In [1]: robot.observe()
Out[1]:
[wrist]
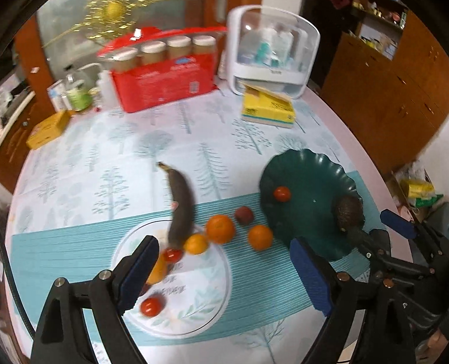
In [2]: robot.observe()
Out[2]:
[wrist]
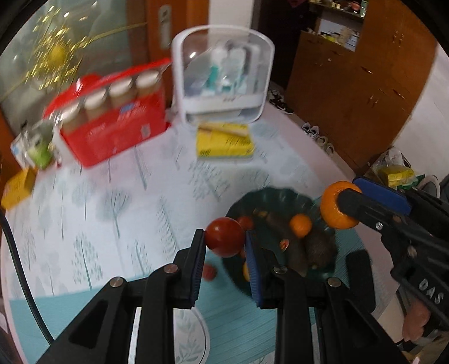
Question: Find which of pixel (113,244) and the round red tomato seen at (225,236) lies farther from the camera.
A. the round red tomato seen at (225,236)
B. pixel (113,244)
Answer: B. pixel (113,244)

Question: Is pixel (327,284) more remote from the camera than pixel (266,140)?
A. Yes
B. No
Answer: B. No

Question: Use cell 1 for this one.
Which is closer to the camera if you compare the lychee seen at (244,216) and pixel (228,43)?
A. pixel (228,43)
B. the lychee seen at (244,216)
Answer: B. the lychee seen at (244,216)

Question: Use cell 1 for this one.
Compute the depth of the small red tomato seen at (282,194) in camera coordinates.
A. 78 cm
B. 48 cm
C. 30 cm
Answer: C. 30 cm

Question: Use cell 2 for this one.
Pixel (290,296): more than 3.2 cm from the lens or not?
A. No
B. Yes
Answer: B. Yes

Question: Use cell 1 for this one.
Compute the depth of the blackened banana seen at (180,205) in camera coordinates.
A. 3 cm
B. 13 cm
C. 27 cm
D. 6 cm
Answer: C. 27 cm

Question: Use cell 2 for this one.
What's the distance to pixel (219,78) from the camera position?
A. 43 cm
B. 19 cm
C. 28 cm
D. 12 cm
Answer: A. 43 cm

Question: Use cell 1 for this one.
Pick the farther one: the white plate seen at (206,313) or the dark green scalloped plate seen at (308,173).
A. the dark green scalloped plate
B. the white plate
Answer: A. the dark green scalloped plate

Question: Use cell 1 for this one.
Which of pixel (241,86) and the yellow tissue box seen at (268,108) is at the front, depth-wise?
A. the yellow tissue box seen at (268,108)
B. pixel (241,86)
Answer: A. the yellow tissue box seen at (268,108)

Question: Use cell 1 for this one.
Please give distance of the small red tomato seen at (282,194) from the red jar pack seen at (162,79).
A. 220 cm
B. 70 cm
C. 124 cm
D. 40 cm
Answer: D. 40 cm

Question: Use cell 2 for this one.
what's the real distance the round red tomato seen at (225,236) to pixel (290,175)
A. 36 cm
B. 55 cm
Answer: A. 36 cm

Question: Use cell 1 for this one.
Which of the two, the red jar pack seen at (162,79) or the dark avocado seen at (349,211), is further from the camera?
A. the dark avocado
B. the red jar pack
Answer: B. the red jar pack

